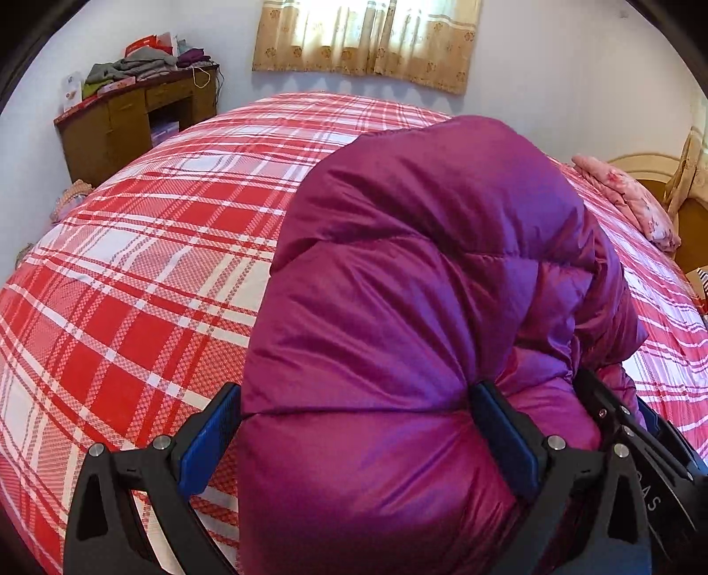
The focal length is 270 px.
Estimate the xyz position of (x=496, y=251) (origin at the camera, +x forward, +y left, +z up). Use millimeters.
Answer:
(91, -52, 20)

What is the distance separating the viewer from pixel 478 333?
3.76 inches

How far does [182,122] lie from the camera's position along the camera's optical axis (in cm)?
128.4

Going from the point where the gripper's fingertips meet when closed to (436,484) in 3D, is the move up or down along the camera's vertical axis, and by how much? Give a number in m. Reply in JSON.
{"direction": "down", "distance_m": 0.020}

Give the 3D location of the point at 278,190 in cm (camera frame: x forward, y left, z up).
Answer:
(23.8, 7.5, 11.0)

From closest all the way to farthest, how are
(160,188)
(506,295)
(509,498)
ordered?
(509,498), (506,295), (160,188)

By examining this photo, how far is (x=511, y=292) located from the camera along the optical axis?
0.300 ft

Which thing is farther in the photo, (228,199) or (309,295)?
(228,199)

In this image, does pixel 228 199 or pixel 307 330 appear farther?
pixel 228 199

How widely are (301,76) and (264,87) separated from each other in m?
0.290

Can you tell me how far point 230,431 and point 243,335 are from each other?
6.0cm

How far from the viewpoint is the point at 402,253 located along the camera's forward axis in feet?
0.299

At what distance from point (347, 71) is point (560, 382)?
78.85 inches

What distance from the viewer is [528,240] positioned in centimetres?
9.3

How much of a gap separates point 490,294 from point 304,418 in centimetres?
7.8

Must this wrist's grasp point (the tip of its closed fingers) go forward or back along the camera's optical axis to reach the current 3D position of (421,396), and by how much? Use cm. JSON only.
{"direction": "back", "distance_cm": 4.4}

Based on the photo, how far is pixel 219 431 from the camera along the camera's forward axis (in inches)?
3.16

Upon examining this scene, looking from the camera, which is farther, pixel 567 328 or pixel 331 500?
pixel 567 328

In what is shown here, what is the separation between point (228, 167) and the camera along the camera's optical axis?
0.259 meters

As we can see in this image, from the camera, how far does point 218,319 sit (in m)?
0.142

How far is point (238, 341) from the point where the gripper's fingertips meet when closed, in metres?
0.065

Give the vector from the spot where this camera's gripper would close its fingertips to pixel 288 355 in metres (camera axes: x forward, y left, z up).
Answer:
(-0.043, 0.022, 0.018)

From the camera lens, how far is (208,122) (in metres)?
0.437

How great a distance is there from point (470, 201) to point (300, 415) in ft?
0.305

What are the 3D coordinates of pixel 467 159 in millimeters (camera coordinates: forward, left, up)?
(89, -43, 57)

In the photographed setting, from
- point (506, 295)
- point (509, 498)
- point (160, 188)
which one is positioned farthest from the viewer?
point (160, 188)

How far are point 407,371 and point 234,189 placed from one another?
0.239m
